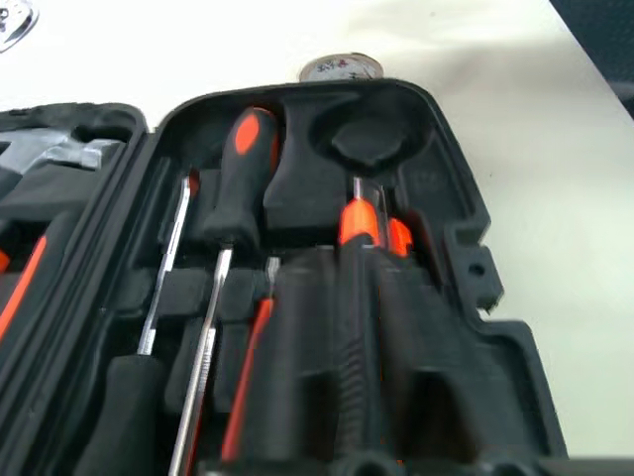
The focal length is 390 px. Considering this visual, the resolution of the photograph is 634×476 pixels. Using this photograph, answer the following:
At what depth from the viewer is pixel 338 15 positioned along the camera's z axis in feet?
1.025

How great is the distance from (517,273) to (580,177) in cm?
6.5

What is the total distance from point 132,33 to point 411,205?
0.326 m

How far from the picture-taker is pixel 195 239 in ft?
0.519

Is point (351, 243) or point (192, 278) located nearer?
point (351, 243)

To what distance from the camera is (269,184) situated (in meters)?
0.163

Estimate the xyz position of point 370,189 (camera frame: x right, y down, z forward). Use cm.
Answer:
(2.2, -2.0, 15.2)

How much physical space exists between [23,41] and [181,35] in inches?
6.52

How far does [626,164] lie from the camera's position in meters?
0.177

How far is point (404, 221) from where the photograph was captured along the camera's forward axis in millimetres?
149

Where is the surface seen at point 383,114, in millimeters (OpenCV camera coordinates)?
(34, -63, 195)

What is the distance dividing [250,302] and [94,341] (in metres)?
0.053

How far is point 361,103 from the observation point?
0.650 feet

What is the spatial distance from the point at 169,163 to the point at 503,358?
0.522 ft

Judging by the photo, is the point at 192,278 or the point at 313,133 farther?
the point at 313,133

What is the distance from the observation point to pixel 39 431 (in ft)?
0.354

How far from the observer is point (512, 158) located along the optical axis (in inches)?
7.38

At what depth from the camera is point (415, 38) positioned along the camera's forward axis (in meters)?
0.274

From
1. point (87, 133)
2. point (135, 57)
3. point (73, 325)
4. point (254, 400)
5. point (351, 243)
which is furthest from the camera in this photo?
point (135, 57)

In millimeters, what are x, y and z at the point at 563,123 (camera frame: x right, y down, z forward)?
(128, -61, 199)

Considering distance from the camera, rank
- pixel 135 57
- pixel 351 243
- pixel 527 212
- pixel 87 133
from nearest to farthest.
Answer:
1. pixel 351 243
2. pixel 527 212
3. pixel 87 133
4. pixel 135 57

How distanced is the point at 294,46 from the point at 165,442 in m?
0.268

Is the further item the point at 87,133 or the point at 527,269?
the point at 87,133
